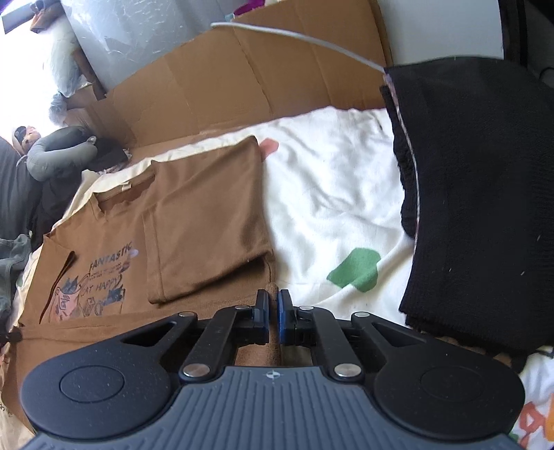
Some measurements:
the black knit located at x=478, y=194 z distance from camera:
0.118 m
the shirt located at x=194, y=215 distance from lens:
0.305 m
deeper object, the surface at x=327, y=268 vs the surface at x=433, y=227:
the surface at x=327, y=268
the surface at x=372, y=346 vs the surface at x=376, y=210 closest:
the surface at x=372, y=346
